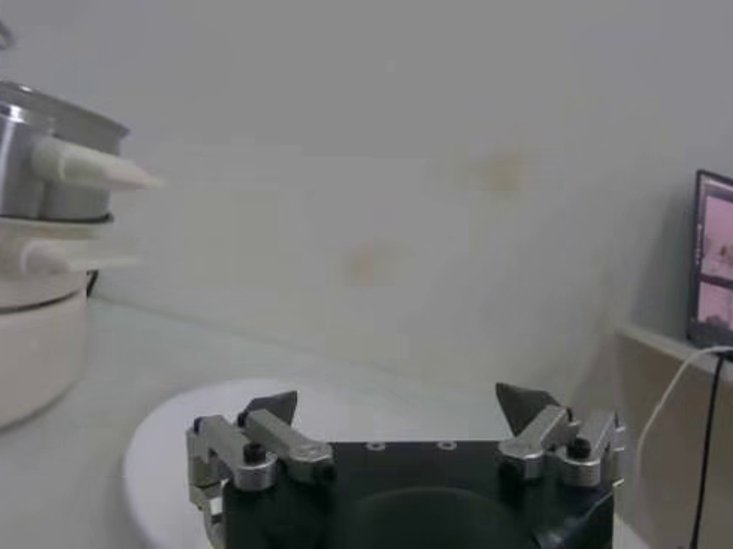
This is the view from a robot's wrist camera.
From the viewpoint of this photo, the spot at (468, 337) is 28.3 inches away.
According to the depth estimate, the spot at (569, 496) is 5.5 inches from the camera.
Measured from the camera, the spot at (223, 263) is 26.2 inches away.
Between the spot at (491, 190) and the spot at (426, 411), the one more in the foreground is the spot at (426, 411).
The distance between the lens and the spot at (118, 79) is 24.8 inches.
